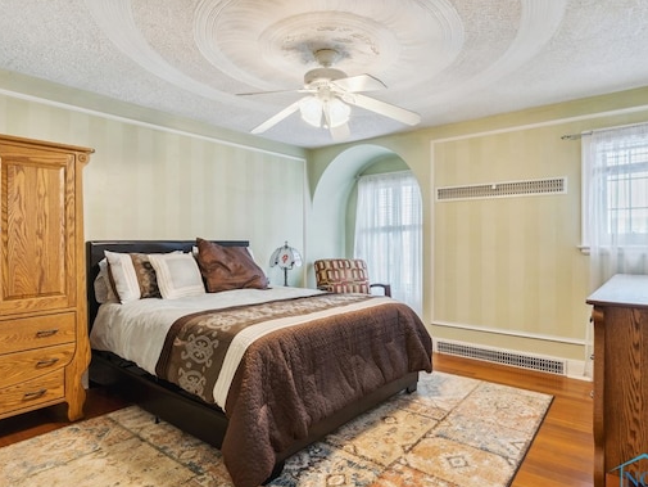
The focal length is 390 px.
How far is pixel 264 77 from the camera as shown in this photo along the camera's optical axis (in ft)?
9.46

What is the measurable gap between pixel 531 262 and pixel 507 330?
0.69m

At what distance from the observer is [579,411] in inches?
101

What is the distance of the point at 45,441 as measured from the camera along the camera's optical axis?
2390mm

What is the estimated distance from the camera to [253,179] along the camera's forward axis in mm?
4490

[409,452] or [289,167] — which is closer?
[409,452]

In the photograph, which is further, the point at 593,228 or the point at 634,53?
the point at 593,228

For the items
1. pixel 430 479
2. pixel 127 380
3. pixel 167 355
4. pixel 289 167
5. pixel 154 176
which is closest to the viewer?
pixel 430 479

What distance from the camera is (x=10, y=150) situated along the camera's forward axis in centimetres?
246

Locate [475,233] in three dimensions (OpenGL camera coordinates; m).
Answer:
(1.54, 0.10, -3.84)

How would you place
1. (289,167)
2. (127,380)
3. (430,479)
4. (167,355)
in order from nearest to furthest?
(430,479)
(167,355)
(127,380)
(289,167)

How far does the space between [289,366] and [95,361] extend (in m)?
1.97

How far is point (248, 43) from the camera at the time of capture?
7.81ft

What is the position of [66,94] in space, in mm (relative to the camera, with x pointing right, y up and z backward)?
(-1999, 1160, -3138)

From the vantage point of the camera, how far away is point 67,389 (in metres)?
2.64

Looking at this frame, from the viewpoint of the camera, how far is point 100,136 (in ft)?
10.9

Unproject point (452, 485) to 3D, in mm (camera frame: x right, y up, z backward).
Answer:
(618, -1154, -1832)

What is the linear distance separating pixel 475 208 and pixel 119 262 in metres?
3.23

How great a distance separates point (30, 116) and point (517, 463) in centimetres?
393

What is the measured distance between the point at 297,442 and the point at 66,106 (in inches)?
119

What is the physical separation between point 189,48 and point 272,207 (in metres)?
2.36

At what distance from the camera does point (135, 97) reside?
3.34 meters
